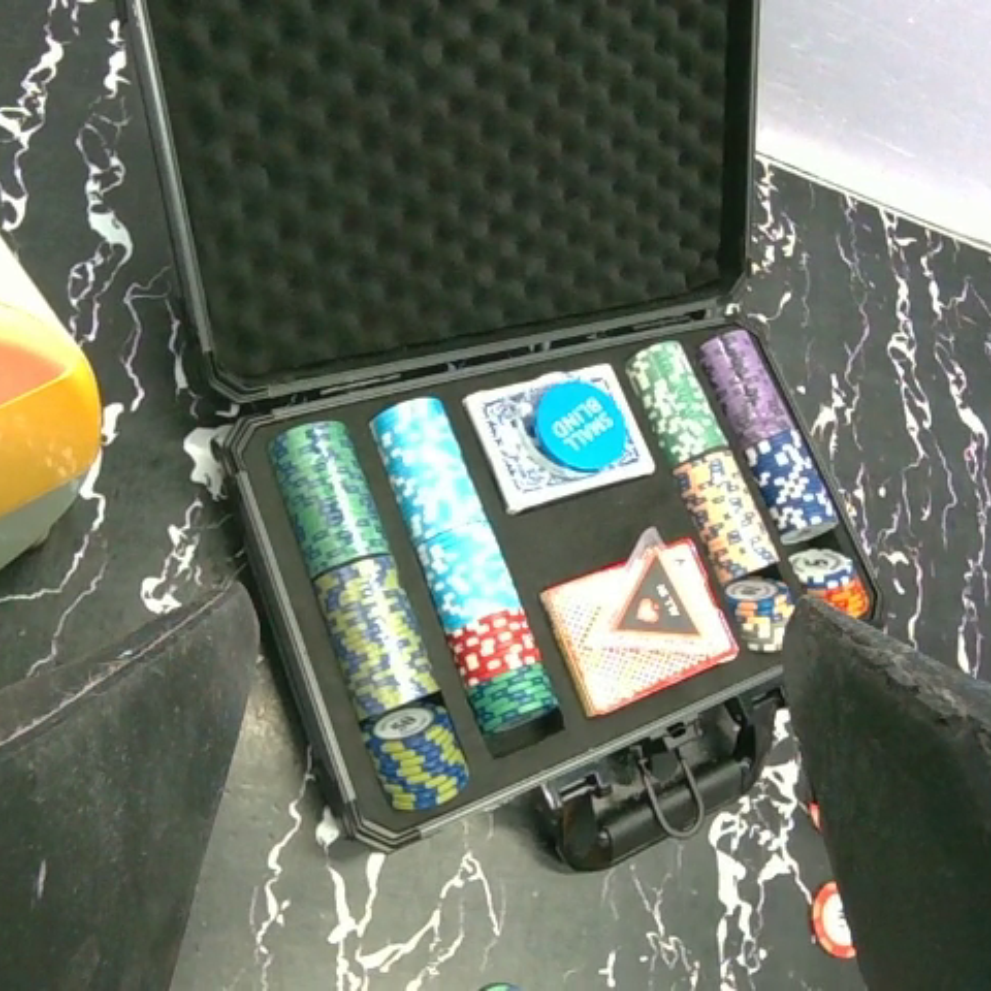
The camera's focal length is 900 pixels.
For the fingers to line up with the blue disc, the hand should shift 3 cm to the right.
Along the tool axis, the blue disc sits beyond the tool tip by 24 cm.
